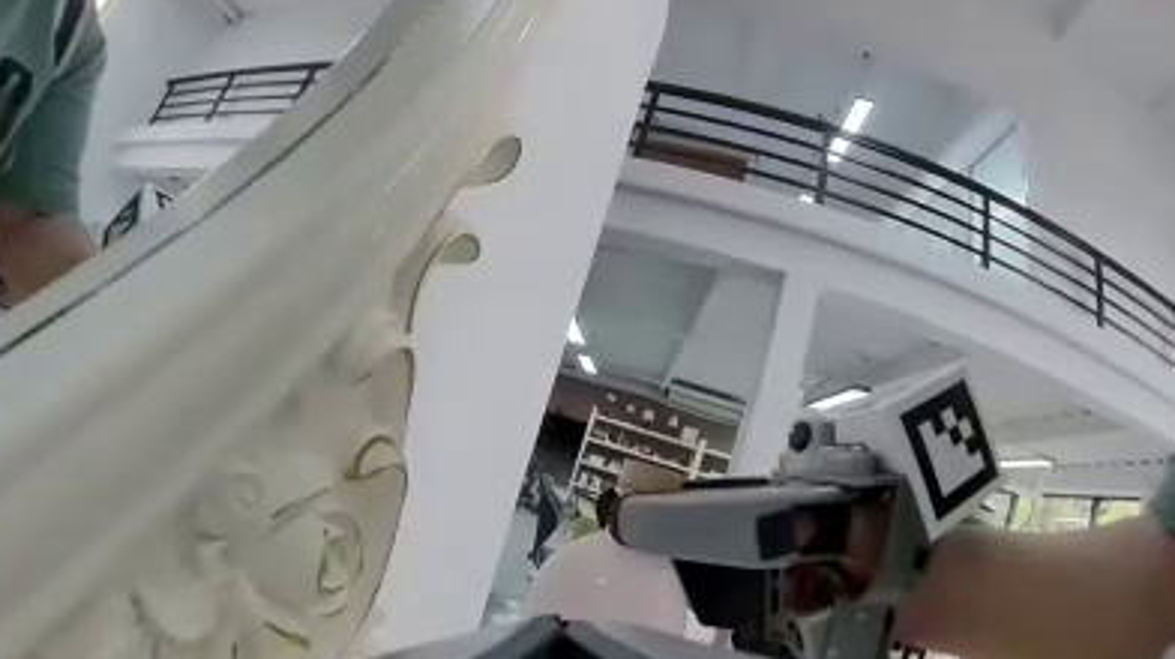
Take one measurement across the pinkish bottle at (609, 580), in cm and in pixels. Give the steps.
True size: about 7.0 cm
Endpoints: (536, 572), (682, 589)
Size in pixels = sqrt((682 - 536)^2 + (589 - 572)^2) = 147 px
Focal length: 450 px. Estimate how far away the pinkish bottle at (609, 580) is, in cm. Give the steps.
Depth = focal length * true size / size in pixels = 450 * 7.0 / 147 = 21.4 cm
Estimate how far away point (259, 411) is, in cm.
12.4
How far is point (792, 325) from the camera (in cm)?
251.5
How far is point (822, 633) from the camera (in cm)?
19.1
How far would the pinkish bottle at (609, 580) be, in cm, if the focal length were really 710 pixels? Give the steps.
Depth = focal length * true size / size in pixels = 710 * 7.0 / 147 = 33.8 cm
